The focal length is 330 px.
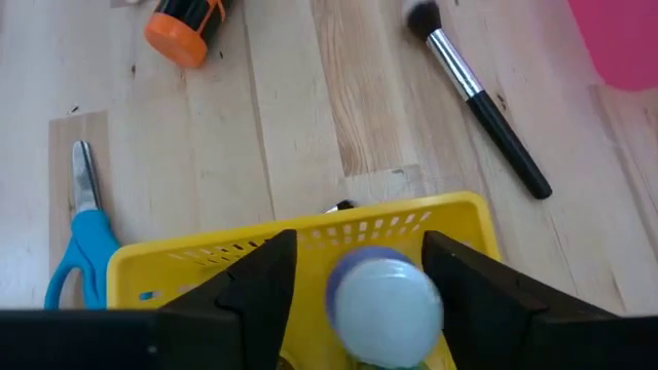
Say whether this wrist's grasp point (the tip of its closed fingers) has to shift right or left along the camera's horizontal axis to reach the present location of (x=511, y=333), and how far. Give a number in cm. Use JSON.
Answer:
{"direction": "right", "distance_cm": 2.4}

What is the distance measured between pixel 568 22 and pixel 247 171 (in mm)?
224

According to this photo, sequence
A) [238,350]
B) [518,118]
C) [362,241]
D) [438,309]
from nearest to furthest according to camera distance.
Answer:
1. [238,350]
2. [438,309]
3. [362,241]
4. [518,118]

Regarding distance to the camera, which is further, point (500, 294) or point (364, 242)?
point (364, 242)

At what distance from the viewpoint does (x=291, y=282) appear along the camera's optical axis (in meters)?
0.097

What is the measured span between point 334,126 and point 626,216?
0.173 m

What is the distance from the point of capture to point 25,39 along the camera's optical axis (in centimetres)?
22.3

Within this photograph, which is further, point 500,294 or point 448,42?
point 448,42

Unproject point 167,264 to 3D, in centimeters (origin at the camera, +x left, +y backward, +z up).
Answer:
(7.4, -15.2, -3.6)

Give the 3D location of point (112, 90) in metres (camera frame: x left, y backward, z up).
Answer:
(0.139, -0.213, 0.062)

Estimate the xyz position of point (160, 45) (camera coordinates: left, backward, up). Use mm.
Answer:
(99, -195, 83)

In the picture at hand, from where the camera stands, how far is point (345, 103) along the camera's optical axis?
20.6 centimetres

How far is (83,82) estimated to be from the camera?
0.215 m

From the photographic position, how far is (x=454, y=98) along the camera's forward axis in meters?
0.204

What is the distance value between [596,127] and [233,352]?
23.4cm

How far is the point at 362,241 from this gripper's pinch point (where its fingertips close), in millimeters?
72

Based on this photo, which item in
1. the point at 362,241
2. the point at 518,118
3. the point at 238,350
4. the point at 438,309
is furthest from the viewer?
the point at 518,118

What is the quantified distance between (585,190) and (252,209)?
192 mm

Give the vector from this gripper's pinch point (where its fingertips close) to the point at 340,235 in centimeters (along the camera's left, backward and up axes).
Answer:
(0.5, -5.2, -0.5)

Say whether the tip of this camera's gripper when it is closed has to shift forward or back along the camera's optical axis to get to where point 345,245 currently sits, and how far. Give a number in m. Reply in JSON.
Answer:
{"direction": "forward", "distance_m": 0.071}

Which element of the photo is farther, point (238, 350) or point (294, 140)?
point (294, 140)

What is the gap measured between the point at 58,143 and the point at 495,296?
0.252 meters

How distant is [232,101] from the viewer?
8.23 inches

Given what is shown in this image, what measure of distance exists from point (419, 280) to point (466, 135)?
5.50 inches

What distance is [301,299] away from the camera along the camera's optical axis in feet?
0.597

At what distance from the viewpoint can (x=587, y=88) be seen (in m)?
0.202

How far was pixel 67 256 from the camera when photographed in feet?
0.600
